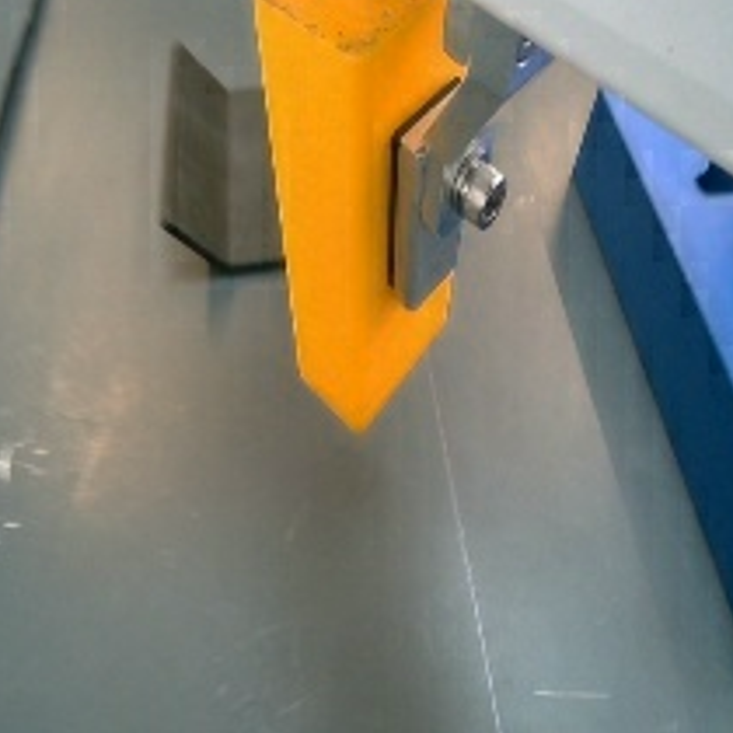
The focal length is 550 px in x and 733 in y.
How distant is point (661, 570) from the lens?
0.239m

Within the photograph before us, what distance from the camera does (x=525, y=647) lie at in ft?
0.737

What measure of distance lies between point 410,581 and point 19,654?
0.530 feet

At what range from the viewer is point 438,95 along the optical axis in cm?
13.0

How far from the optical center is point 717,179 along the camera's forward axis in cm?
29.4

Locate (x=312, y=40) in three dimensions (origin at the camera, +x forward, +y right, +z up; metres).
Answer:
(0.112, -0.011, 0.051)

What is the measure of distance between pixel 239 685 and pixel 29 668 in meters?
0.085

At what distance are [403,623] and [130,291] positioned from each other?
7.72 inches

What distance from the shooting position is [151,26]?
405 mm

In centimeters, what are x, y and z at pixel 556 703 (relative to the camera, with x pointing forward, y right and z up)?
(21.6, 7.5, -9.9)

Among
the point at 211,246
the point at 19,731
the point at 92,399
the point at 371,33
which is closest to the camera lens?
the point at 371,33

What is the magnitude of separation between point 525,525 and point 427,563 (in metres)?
0.047

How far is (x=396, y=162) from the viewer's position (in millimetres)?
130

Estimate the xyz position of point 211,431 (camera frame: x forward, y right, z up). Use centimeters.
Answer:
(26.4, -7.5, -2.3)

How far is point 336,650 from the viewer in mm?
223

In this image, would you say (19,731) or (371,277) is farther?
(19,731)

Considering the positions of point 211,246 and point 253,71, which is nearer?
point 211,246

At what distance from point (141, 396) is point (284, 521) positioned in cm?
9.0

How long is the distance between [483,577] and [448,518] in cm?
2.4

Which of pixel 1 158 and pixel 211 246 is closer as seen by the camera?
pixel 211 246

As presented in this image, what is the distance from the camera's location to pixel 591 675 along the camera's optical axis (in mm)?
220

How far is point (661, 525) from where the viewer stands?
0.809 feet

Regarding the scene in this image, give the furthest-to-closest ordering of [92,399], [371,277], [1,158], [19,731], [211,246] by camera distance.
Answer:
[1,158] > [211,246] > [92,399] > [19,731] > [371,277]
